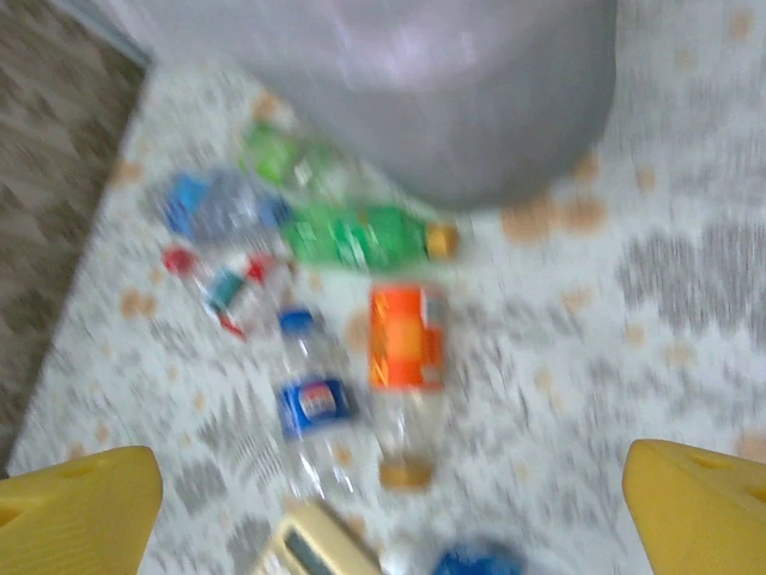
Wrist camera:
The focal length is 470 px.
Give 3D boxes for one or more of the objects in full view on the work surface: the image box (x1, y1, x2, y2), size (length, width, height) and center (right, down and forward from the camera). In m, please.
1. bottle with orange label: [369, 284, 446, 490], [0.146, 0.050, 0.062], [0.022, 0.076, 0.358] m
2. bottle with blue label: [273, 308, 359, 497], [0.153, 0.100, 0.060], [-0.071, 0.099, 0.404] m
3. green plastic bottle: [282, 202, 458, 272], [0.166, 0.053, 0.062], [-0.013, -0.039, 0.410] m

